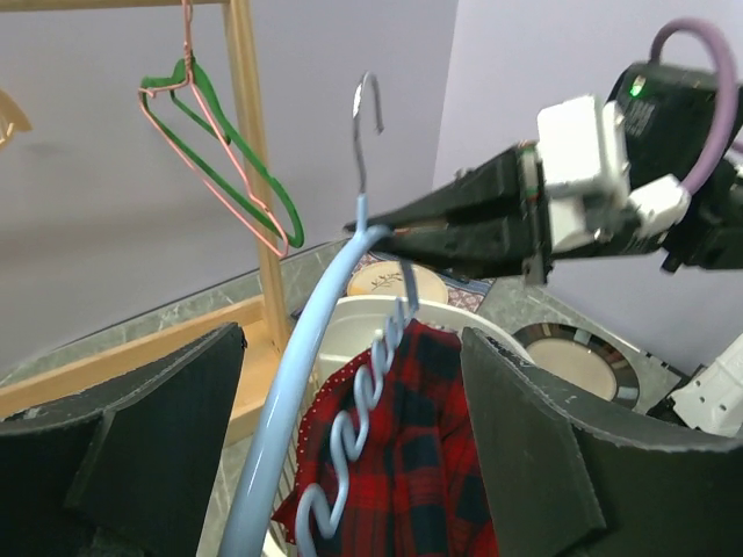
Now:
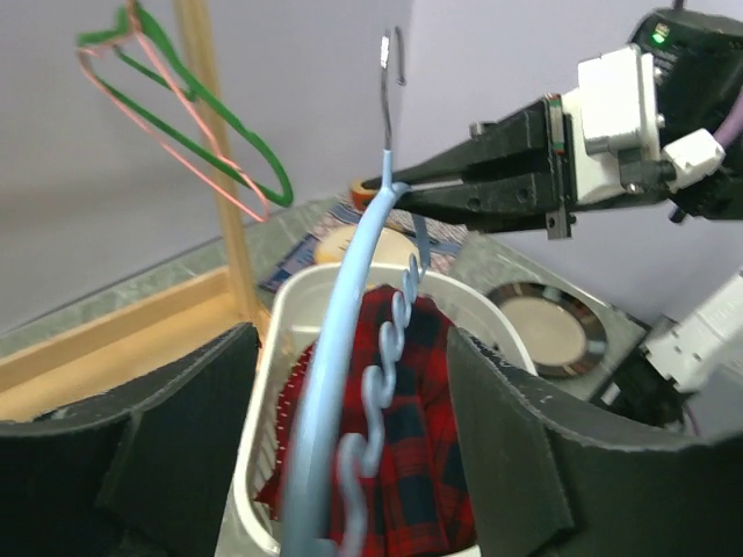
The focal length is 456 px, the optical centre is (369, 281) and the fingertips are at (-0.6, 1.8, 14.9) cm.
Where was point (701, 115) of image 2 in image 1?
[685, 164]
